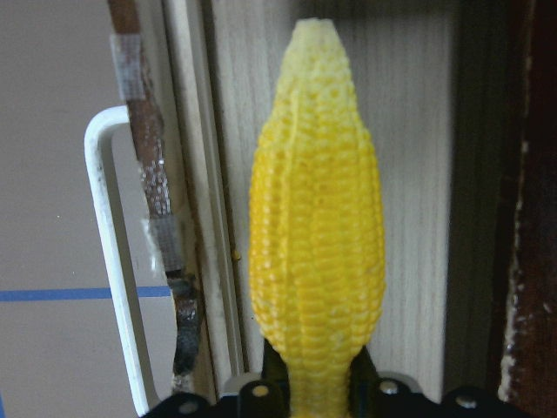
<question>Is the spot at pixel (94, 160) in front of the spot at pixel (171, 336), as seen from the camera?
a. Yes
b. No</question>
<answer>a</answer>
<question>So is the spot at pixel (391, 313) further from the camera than 12 centimetres, would you say?
a. Yes
b. No</question>
<answer>a</answer>
<question>The spot at pixel (171, 336) is how far from the spot at pixel (271, 199)?
a. 4.7 centimetres
b. 29.0 centimetres
c. 8.6 centimetres
d. 15.8 centimetres</question>
<answer>b</answer>
